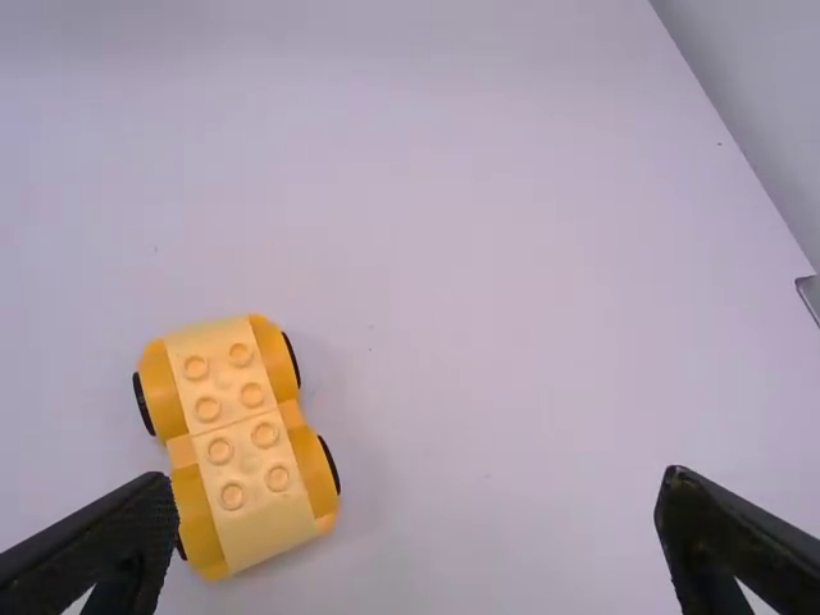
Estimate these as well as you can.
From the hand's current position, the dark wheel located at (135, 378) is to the left.
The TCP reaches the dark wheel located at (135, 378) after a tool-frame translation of 10.5 cm left, 3.2 cm down and 8.8 cm forward.
